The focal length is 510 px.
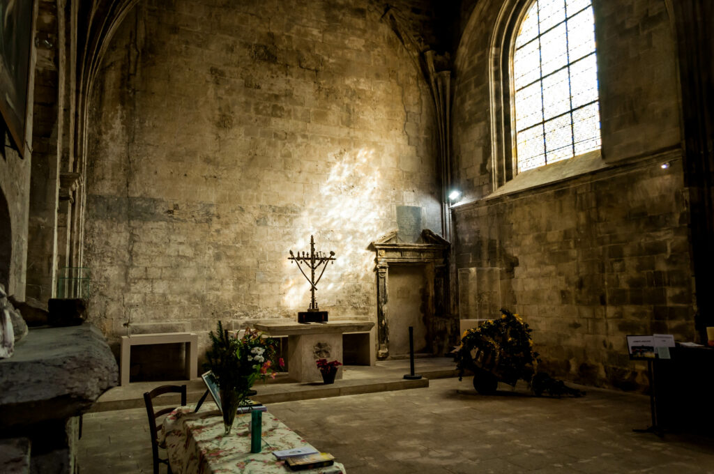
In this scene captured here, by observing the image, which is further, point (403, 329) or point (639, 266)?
point (403, 329)

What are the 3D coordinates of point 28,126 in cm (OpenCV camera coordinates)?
(-272, -91, 426)

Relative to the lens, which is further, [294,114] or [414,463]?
[294,114]

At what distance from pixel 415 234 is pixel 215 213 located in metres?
4.34

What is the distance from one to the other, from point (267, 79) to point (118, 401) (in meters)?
6.47

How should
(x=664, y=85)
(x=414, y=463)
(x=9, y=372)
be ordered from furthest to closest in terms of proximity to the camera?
(x=664, y=85) → (x=414, y=463) → (x=9, y=372)

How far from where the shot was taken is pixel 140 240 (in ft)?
29.0

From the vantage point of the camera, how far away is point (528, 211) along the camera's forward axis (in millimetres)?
9266

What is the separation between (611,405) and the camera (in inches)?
256

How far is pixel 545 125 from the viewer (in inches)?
386

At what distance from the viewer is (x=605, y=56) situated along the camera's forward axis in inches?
321

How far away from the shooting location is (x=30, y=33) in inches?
156

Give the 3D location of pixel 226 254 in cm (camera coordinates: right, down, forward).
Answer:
(-239, 31, 945)

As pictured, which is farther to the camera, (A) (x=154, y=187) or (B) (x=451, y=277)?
(B) (x=451, y=277)

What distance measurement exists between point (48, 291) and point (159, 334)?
2755 millimetres

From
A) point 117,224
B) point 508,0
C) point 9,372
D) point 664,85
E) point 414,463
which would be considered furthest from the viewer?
point 508,0

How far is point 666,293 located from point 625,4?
4401mm

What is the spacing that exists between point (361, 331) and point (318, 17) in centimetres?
664

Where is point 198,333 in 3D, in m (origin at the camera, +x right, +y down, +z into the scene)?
(-2.79, 1.70, 9.05)

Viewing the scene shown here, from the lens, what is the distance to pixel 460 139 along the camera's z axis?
451 inches

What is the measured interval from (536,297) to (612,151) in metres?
2.73

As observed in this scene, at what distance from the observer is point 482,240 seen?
10352mm

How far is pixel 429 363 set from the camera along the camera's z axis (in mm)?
9961
